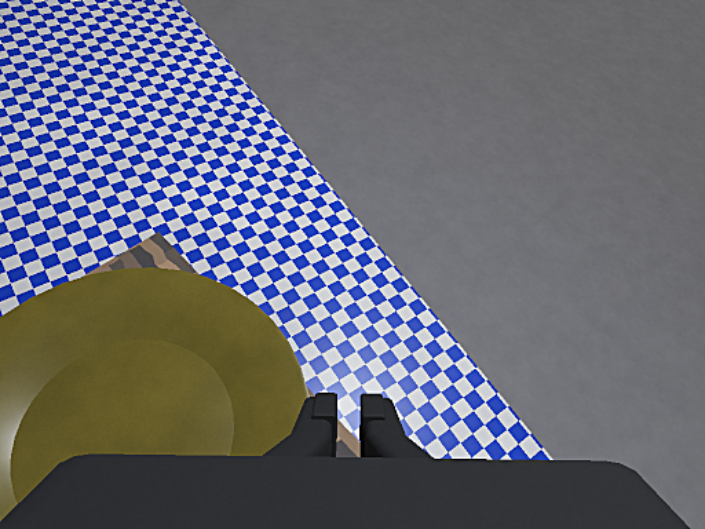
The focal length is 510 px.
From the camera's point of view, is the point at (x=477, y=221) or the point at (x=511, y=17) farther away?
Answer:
point at (x=511, y=17)
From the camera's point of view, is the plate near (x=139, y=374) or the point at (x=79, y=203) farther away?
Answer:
point at (x=79, y=203)
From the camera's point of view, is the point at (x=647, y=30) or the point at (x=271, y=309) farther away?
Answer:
point at (x=647, y=30)
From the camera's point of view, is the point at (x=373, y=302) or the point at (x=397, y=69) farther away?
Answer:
point at (x=397, y=69)
